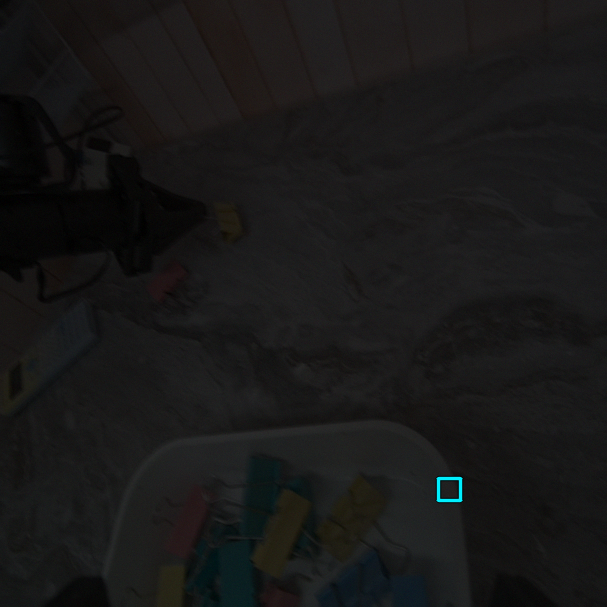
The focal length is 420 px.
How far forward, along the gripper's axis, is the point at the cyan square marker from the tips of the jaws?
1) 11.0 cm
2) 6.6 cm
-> 1) 11.0 cm
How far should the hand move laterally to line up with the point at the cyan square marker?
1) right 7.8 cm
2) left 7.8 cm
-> 1) right 7.8 cm
